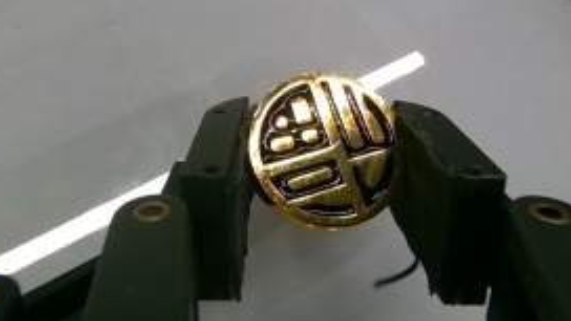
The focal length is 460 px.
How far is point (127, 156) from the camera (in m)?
0.12
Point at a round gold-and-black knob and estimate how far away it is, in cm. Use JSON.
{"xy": [322, 150], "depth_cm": 8.9}
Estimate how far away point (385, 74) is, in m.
0.14
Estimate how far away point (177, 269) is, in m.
0.06
